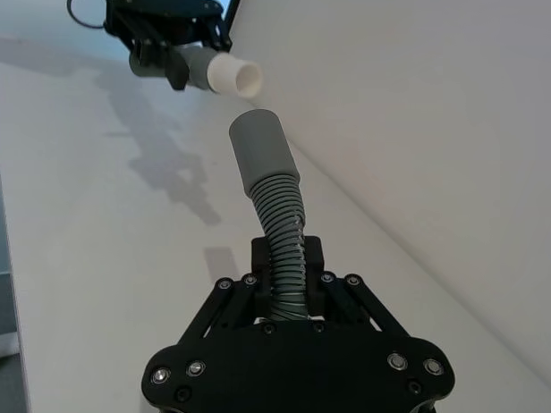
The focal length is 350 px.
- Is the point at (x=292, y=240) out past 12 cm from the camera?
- Yes
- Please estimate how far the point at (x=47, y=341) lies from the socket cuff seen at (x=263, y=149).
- 21.6 cm
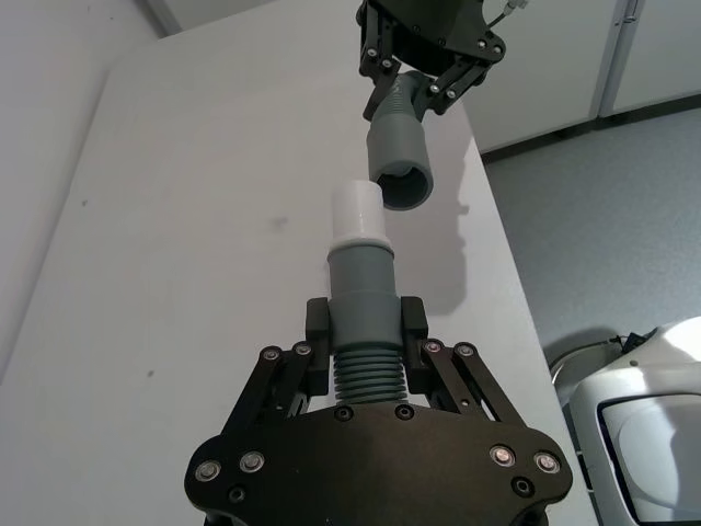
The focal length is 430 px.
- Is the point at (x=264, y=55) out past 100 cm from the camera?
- No
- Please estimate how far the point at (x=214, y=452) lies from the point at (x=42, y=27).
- 69.2 cm
